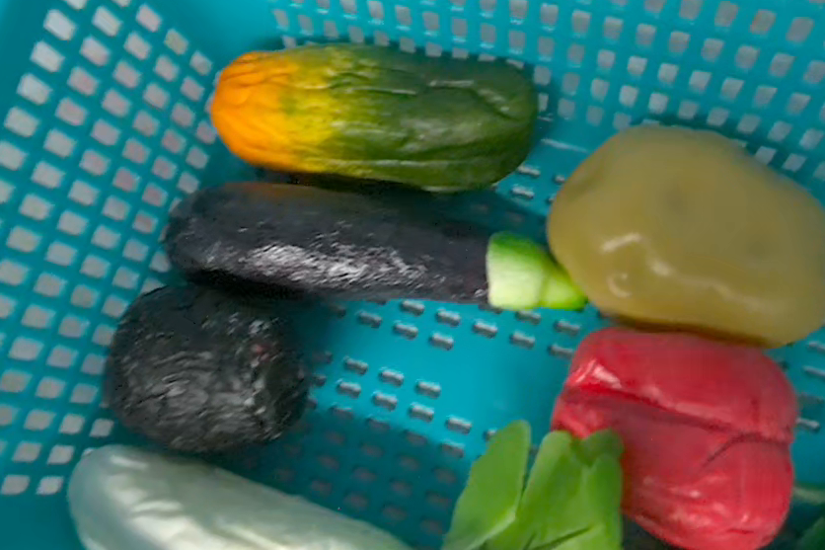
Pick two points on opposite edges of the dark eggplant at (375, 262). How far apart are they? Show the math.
Real span ~ 3.3 cm
Opposite edges: (371, 298), (384, 202)
Span in pixels = sqrt((384 - 371)**2 + (298 - 202)**2) = 97 px
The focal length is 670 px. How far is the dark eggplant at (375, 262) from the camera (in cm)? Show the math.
Distance = focal length * real span / span in pixels = 670 * 3.3 / 97 = 22.8 cm
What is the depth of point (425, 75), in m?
0.23
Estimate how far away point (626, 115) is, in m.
0.25
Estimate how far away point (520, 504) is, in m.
0.21
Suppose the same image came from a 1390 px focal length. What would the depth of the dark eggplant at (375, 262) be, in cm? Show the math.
Distance = focal length * real span / span in pixels = 1390 * 3.3 / 97 = 47.3 cm
